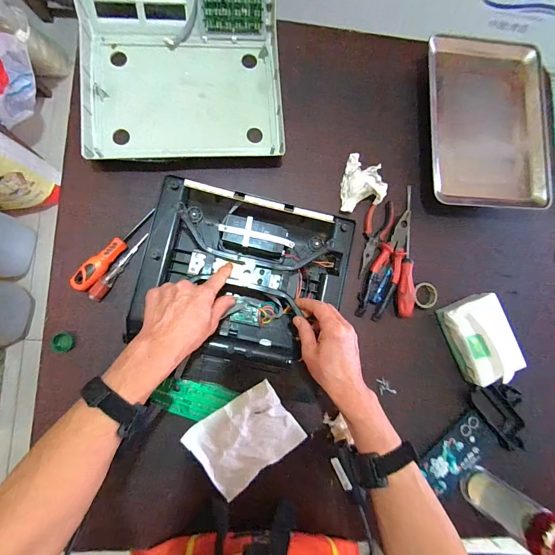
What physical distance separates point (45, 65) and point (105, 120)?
0.996 metres

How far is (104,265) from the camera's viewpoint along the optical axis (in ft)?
1.707

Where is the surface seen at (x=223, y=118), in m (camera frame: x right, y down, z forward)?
(-0.102, -0.301, 0.595)

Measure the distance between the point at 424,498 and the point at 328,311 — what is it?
0.235 metres

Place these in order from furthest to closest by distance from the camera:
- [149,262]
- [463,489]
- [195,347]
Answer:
[463,489], [149,262], [195,347]

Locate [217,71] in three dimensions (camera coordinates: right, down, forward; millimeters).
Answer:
(-115, -392, 599)

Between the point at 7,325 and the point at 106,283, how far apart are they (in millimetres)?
812

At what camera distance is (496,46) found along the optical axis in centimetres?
63.0

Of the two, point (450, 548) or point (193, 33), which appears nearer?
point (450, 548)

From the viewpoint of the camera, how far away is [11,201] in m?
1.117

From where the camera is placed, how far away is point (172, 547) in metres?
0.480

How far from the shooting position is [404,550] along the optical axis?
340 mm

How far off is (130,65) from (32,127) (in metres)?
1.079

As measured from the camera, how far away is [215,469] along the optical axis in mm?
529

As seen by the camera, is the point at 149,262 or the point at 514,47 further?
the point at 514,47

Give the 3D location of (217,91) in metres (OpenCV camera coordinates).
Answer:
(-0.114, -0.353, 0.598)

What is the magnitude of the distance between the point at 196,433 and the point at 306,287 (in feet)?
1.008

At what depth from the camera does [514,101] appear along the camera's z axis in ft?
2.079

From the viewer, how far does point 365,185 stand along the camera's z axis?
0.578m

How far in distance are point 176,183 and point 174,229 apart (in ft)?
0.249

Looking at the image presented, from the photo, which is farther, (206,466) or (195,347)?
(206,466)

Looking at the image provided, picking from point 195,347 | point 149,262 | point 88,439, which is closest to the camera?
point 88,439

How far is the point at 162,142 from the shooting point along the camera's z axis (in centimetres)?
57.9
